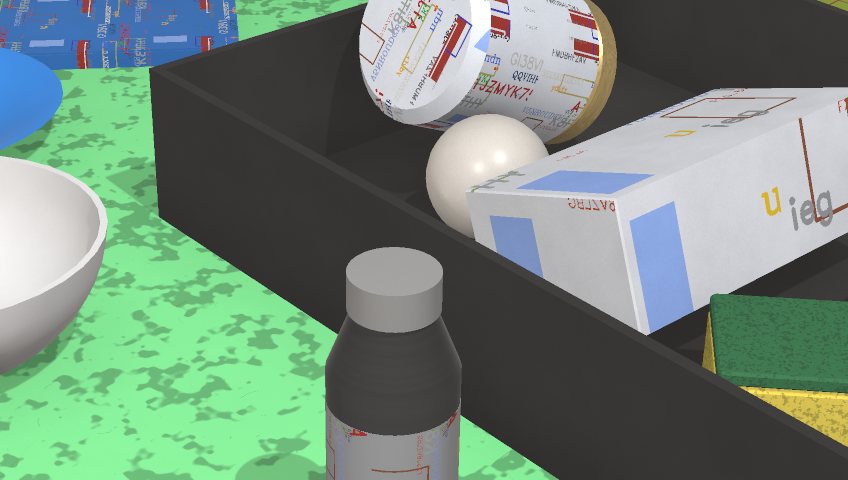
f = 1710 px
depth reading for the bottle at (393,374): 52.4 centimetres
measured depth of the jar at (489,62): 75.1 centimetres
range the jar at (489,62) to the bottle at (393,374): 25.9 centimetres
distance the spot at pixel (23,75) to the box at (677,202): 39.0 centimetres
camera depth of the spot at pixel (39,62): 89.3 centimetres
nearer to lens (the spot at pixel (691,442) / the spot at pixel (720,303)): the spot at pixel (691,442)
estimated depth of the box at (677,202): 65.8 centimetres
